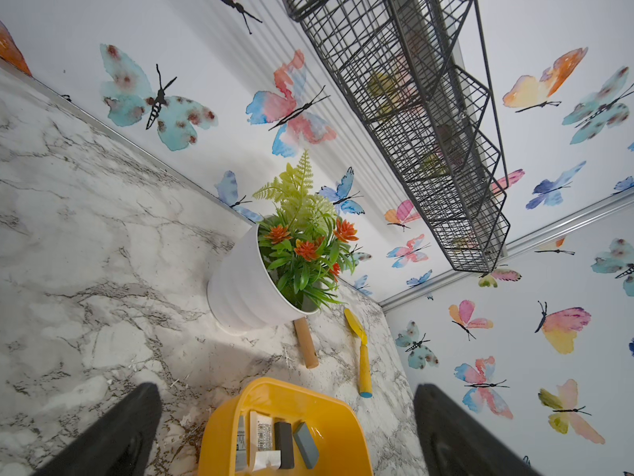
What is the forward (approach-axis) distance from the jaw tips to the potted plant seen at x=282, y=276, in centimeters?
19.7 centimeters.

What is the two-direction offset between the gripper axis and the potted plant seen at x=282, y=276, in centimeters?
Left: 0.3 centimeters and down: 8.4 centimeters.

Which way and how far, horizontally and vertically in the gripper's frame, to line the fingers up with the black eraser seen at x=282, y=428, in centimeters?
Left: 0.3 centimeters and down: 26.2 centimeters.

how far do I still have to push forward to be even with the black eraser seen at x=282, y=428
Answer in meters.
0.140 meters.

